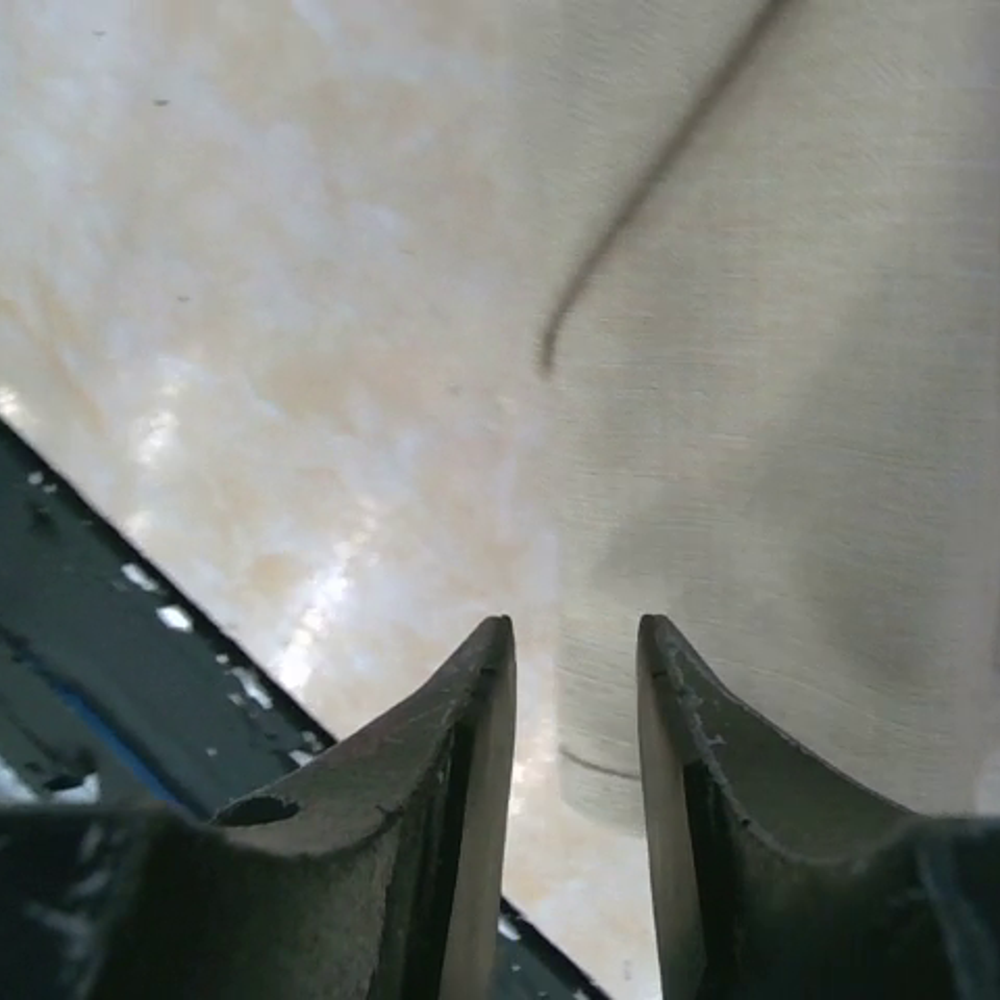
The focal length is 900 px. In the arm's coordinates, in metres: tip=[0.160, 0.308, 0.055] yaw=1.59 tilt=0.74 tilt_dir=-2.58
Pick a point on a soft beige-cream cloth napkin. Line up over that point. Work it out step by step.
Soft beige-cream cloth napkin: pixel (786, 146)
Going straight down, the gripper lands at: (631, 588)
Error right in the picture ≈ 0.025 m
Error up in the picture ≈ 0.077 m
Picture right, in the arm's axes = (cos(yaw), sin(yaw)) = (cos(1.59), sin(1.59)) = (-0.019, 1.000)
Picture up, in the arm's axes = (-sin(yaw), cos(yaw)) = (-1.000, -0.019)
Move = error right · picture right + error up · picture up = 0.025 · (-0.019, 1.000) + 0.077 · (-1.000, -0.019) = (-0.077, 0.024) m
Goal = tip + move = (0.160, 0.308) + (-0.077, 0.024) = (0.083, 0.332) m
Distance to move = √((-0.077)² + 0.024²) = 0.081 m
Lined up before moving (within 0.02 m)? 0.081 ≥ 0.02, so no
